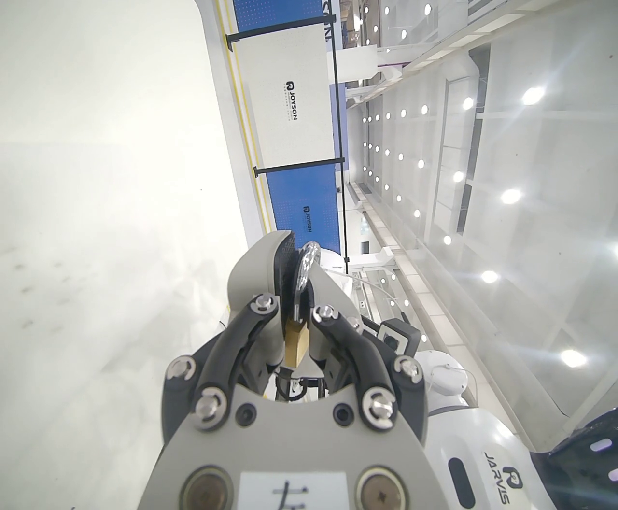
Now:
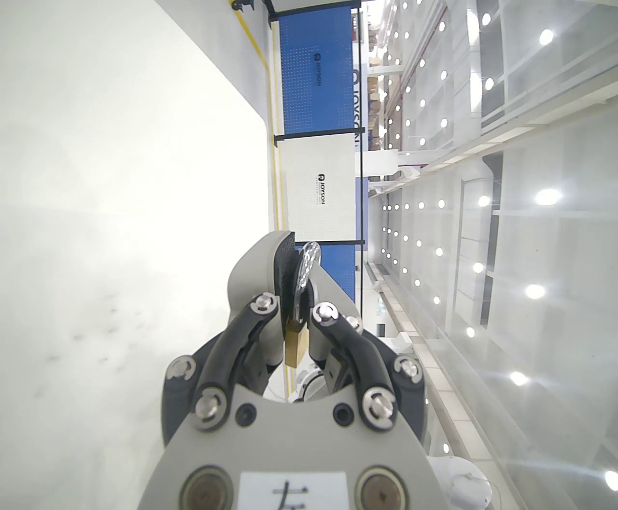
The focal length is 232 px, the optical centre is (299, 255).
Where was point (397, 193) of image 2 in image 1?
[377, 101]
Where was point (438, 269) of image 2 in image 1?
[419, 182]
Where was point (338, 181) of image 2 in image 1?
[310, 90]
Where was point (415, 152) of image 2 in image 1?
[396, 48]
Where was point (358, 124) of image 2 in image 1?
[328, 13]
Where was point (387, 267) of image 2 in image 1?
[369, 186]
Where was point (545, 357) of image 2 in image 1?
[515, 256]
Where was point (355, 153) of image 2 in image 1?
[327, 53]
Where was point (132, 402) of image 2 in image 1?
[93, 352]
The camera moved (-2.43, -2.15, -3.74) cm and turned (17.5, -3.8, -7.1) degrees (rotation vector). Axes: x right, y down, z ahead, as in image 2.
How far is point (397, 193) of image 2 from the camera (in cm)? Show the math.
Match in image 1: (377, 101)
Lens distortion: small
With the camera's turn undone = (377, 101) rotated by (-17.5, 3.8, 7.1) degrees = (396, 196)
Shift in y = 196 − 193 = 3 px, too small to triangulate
Depth ≈ 1196.8 cm
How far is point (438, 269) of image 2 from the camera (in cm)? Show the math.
Match in image 1: (419, 182)
Lens distortion: small
With the camera's turn undone = (419, 182) rotated by (-17.5, 3.8, 7.1) degrees = (438, 270)
Shift in y = 270 − 269 = 1 px, too small to triangulate
Depth ≈ 983.1 cm
